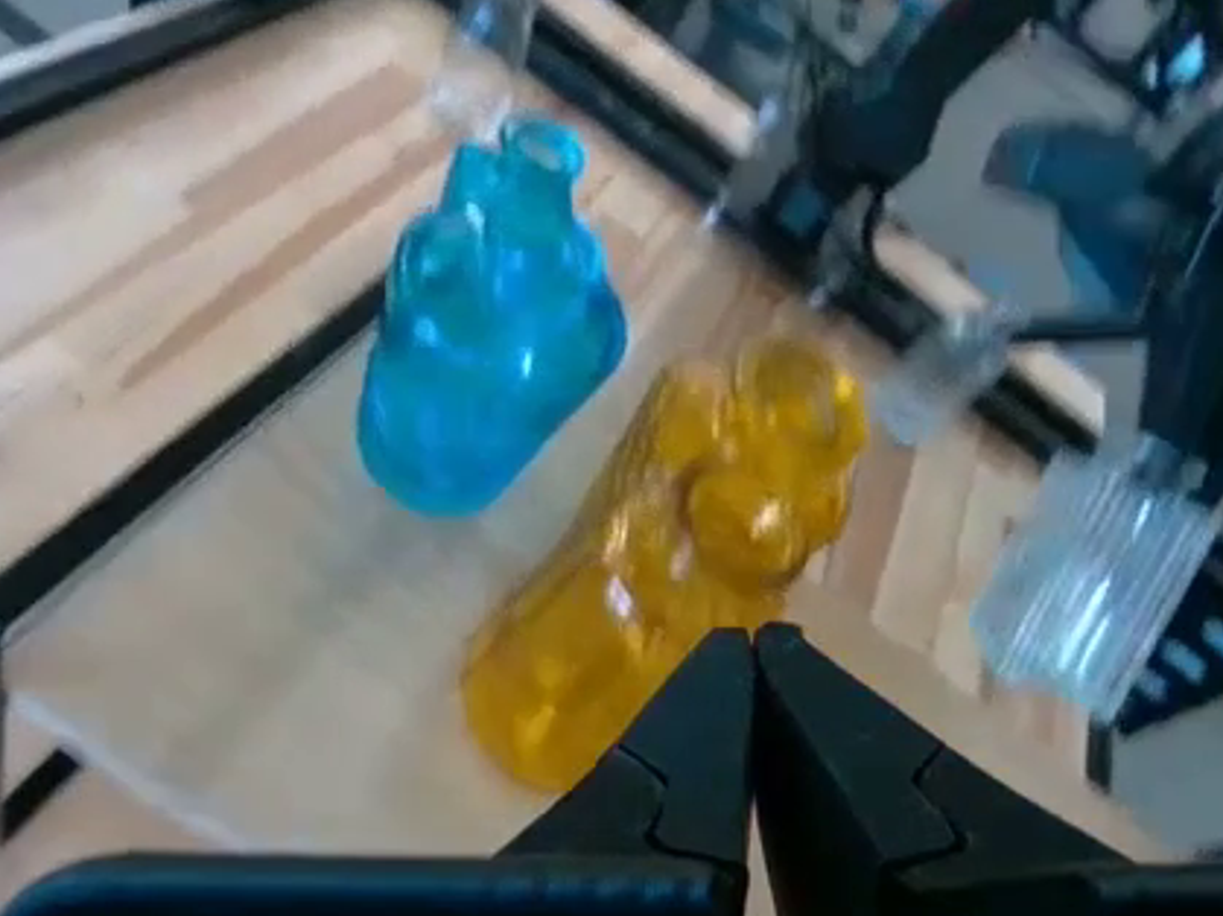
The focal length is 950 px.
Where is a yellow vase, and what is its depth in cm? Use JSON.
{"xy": [713, 509], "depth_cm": 21.9}
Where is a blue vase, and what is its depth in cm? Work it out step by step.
Pixel: (500, 342)
Opposite edges: (387, 294), (623, 349)
Size in pixels = sqrt((623 - 387)^2 + (349 - 294)^2) = 242 px
Physical size ≈ 6.8 cm
Depth = focal length * physical size / size in pixels = 950 * 6.8 / 242 = 26.7 cm
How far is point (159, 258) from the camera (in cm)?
48.5
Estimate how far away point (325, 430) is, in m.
0.305
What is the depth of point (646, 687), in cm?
23.1
